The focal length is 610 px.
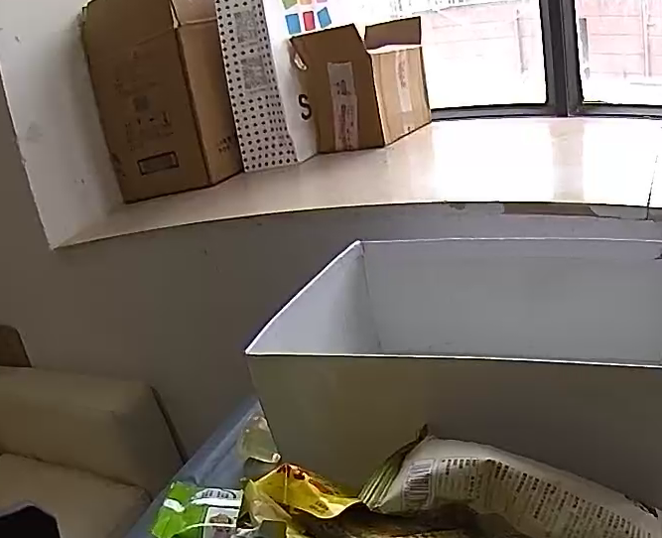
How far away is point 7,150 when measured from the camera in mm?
947

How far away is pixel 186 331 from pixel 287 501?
59.0 centimetres

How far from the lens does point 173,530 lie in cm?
34.4

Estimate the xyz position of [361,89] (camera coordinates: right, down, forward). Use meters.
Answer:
(0.036, -0.291, 0.963)

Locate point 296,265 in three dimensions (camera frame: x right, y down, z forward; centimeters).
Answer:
(-4.2, -0.5, 74.3)

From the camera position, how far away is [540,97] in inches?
42.58

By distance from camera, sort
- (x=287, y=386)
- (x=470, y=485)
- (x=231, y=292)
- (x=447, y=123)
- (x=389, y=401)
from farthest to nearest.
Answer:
(x=447, y=123) → (x=231, y=292) → (x=287, y=386) → (x=389, y=401) → (x=470, y=485)

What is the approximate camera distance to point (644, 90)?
98.0 cm

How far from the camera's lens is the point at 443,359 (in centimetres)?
35.1

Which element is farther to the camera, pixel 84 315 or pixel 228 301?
pixel 84 315

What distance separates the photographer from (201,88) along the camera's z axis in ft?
3.178

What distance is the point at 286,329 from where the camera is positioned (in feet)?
1.531

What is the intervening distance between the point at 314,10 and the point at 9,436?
1037 millimetres

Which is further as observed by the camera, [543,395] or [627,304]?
[627,304]

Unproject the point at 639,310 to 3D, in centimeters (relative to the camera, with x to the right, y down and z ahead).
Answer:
(26.1, 2.7, 47.5)

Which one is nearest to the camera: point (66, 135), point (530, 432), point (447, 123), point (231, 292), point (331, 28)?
point (530, 432)

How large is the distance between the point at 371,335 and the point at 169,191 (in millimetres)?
608

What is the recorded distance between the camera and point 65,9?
97.5cm

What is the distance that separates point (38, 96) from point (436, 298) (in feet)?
2.646

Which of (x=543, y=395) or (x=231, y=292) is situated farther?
(x=231, y=292)

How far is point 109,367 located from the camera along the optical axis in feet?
3.434

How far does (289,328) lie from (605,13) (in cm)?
86.4

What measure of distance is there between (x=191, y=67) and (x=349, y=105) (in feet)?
0.879
